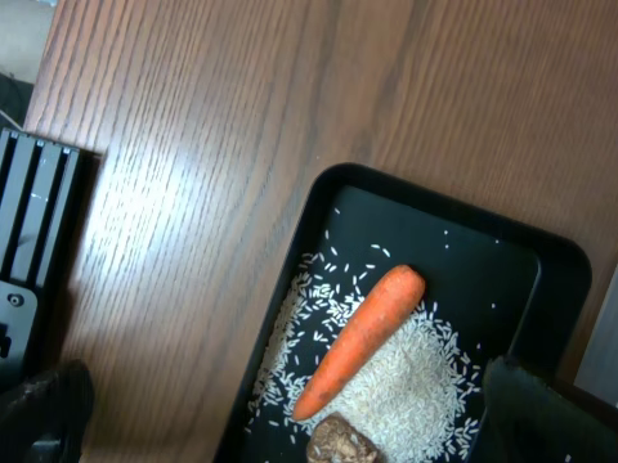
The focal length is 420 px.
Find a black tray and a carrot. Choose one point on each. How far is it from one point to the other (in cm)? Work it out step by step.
Black tray: pixel (522, 268), depth ≈ 29.8 cm
Carrot: pixel (384, 310), depth ≈ 27.7 cm
Offset across the image ≈ 10.7 cm
Depth offset = 29.8 - 27.7 = 2.1 cm
Straight-line distance = √(offset across the image² + depth offset²) = √(10.7² + 2.1²) = 10.9 cm
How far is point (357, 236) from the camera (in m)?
0.301
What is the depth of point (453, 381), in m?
0.301
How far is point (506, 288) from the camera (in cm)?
29.9
